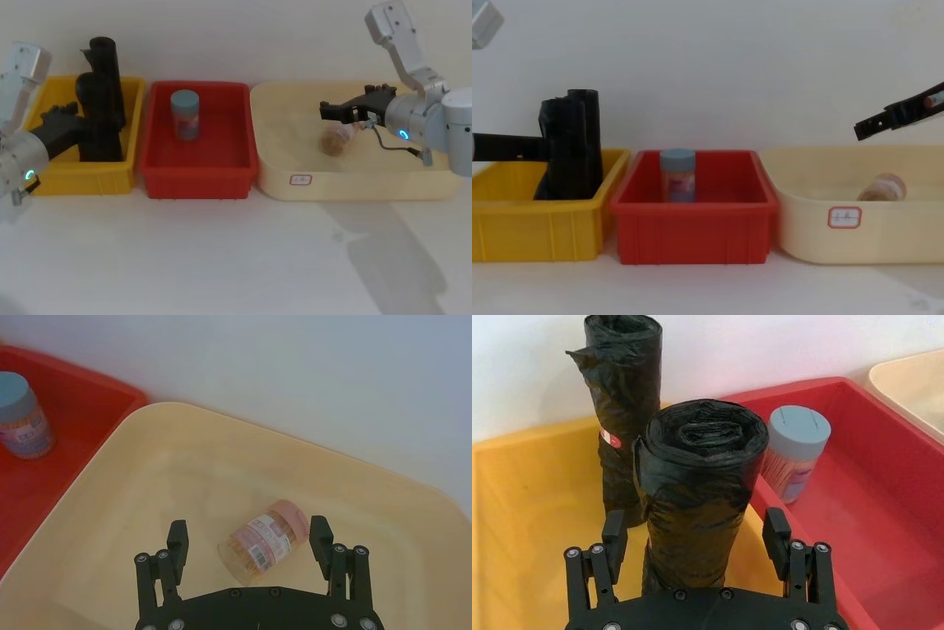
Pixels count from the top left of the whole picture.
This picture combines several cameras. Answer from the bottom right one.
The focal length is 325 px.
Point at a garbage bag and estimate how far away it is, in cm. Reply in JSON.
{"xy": [706, 458], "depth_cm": 11.5}
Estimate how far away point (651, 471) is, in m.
0.123
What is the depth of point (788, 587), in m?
0.135
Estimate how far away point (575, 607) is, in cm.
12.7
